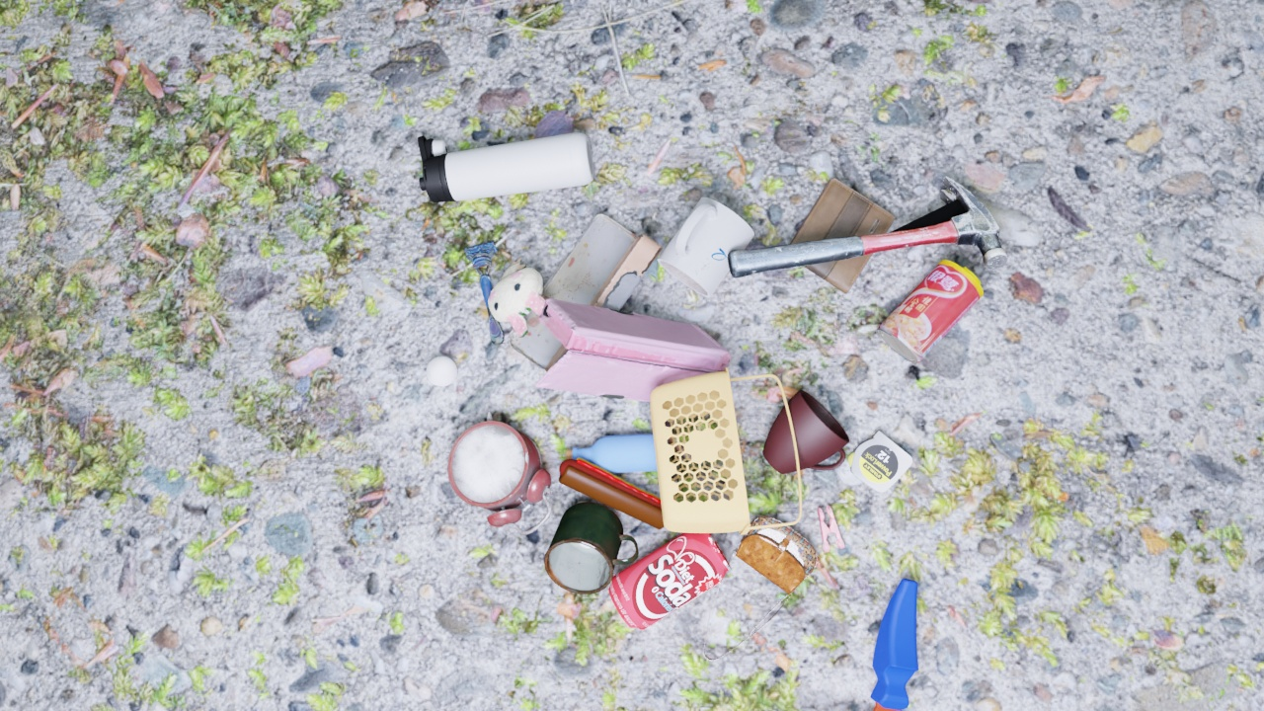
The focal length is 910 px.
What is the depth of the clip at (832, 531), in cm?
113.1
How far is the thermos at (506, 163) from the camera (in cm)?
120.5
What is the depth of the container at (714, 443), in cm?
106.8
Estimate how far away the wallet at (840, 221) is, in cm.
116.9
